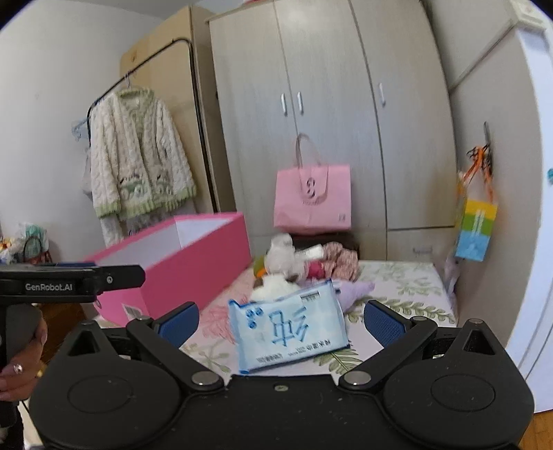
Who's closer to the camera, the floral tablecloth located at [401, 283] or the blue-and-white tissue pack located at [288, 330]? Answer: the blue-and-white tissue pack
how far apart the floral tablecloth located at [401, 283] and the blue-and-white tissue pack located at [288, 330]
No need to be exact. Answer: 23 cm
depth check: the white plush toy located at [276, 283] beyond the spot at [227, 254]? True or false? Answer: false
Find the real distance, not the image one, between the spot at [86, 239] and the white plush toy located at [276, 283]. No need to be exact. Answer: 163 cm
